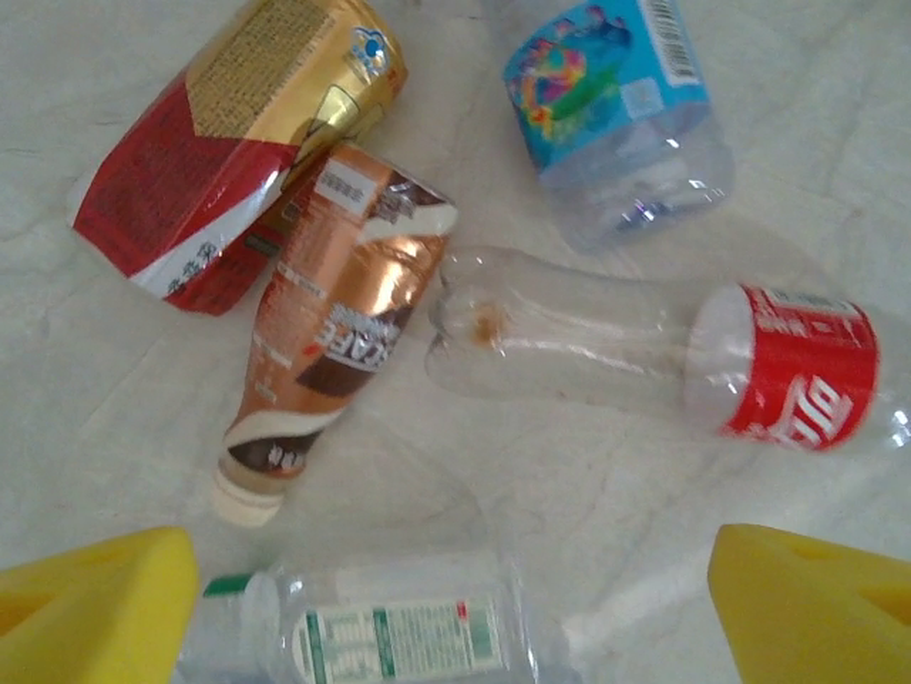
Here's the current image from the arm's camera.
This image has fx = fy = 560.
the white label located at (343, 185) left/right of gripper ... left
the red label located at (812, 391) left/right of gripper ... right
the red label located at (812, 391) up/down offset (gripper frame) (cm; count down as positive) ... 3.0
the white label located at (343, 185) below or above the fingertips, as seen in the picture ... above
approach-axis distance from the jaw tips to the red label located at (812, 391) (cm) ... 10.3
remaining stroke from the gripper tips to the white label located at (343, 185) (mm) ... 141
